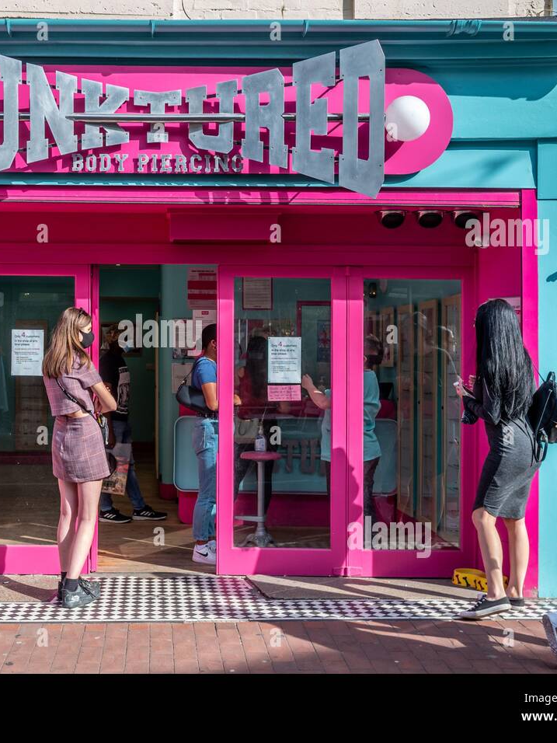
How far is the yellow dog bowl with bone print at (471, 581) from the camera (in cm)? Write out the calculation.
Opposite edges: (451, 576), (486, 584)
True size ≈ 24.8 cm
Apparent size = sqrt((486 - 451)^2 + (584 - 576)^2) = 36 px
Focal length ≈ 840 px
Distance = focal length * true size / apparent size = 840 * 24.8 / 36 = 578.7 cm
